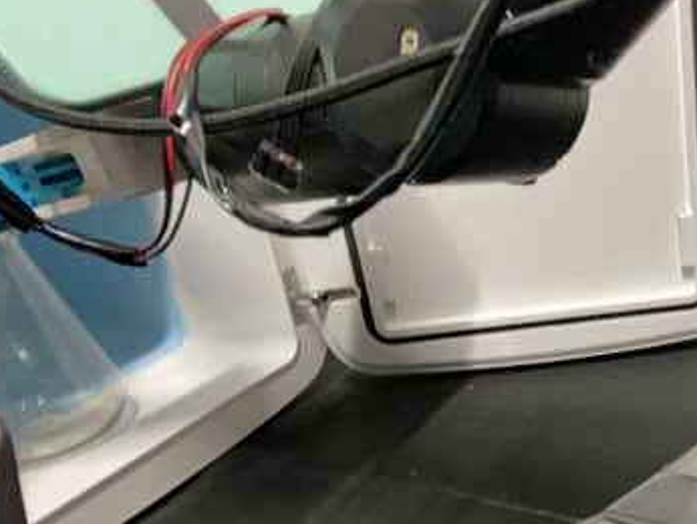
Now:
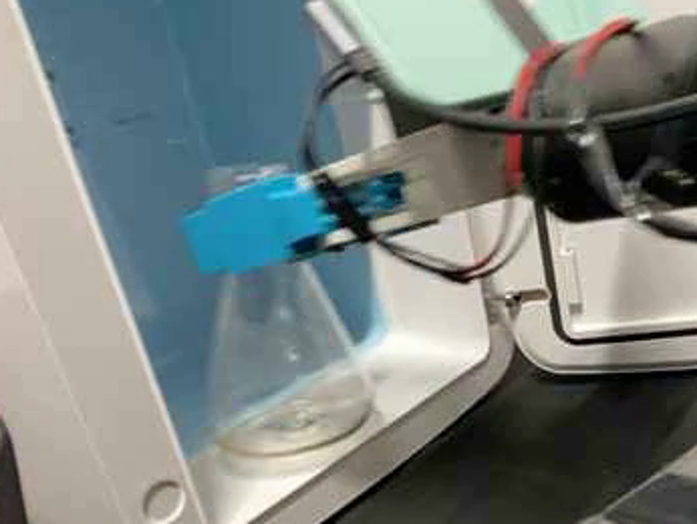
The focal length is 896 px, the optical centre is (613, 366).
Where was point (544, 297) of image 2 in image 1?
[354, 295]
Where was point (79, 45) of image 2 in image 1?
out of view
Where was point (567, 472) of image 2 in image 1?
[372, 474]
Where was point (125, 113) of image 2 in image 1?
out of view
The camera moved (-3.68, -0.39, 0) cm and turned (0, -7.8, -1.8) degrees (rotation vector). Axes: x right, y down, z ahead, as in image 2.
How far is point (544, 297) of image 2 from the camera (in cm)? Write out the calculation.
Same point in image 1: (354, 295)
Lens distortion: small
Without the rotation = (354, 295) rotated by (0, 7.8, 1.8) degrees = (484, 291)
Shift in x = 484 - 544 = -60 px
Pixels from centre = 484 - 613 = -129 px
Depth = (focal length * move right - pixels from centre * move ahead) / shift = (896 * (-3.68) - (-129) * 0) / (-60) = (-3297.28 - 0) / (-60) = -3297.28 / (-60) = 55.0 cm
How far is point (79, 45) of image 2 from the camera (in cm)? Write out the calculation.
Same point in image 1: out of view, so can't triangulate
Depth ≈ 54.3 cm
